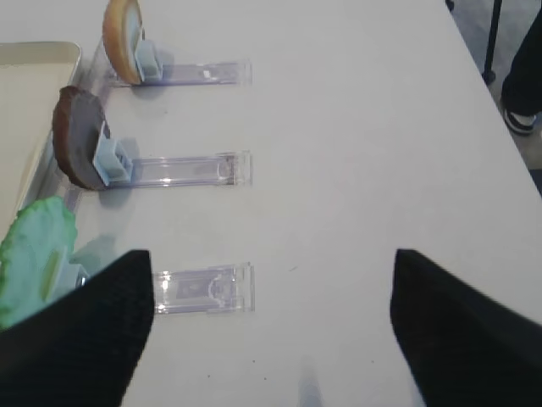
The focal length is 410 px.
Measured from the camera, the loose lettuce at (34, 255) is 27.5 cm away.
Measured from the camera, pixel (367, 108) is 46.3 cm away.
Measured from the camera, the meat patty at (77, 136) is 34.5 cm away.
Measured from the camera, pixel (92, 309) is 8.5 cm away.
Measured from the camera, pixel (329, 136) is 44.0 cm away.
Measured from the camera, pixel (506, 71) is 168.2 cm away.
